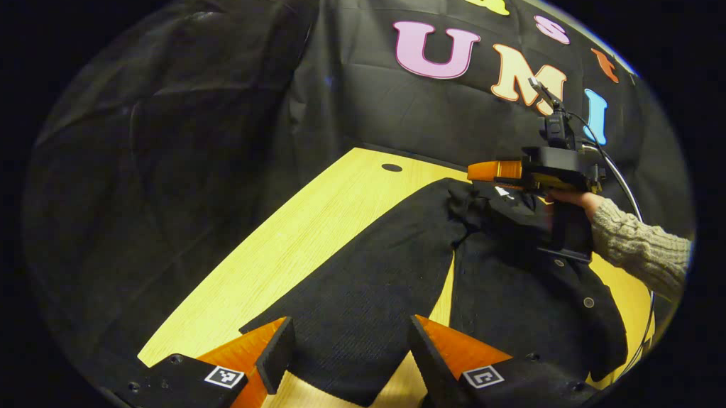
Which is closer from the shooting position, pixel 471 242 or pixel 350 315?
pixel 350 315

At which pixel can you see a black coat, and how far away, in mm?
(517, 301), 181 mm

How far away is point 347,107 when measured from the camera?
2.559 ft

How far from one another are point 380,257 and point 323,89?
768mm

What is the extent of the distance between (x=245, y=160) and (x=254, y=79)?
262 mm

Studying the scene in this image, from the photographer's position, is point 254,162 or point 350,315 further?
point 254,162

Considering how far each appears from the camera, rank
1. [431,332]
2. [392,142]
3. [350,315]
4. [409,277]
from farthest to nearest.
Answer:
[392,142]
[409,277]
[350,315]
[431,332]

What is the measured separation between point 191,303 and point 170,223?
29.1 cm

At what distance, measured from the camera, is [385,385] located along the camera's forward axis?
0.360ft

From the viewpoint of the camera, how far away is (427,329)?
0.344ft

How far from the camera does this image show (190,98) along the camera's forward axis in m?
0.30

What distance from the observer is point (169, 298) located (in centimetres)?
30.2

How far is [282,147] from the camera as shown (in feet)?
2.40

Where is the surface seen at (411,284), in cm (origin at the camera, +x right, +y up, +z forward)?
(5.0, -9.0, 20.9)

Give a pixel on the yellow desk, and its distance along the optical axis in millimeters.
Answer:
[299, 244], 245 millimeters

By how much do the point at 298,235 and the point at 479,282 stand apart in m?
0.22

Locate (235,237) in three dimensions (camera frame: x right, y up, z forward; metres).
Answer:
(-0.352, -0.098, 0.545)

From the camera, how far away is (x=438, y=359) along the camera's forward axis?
0.07 m

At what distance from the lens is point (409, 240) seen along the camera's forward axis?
26.8 cm
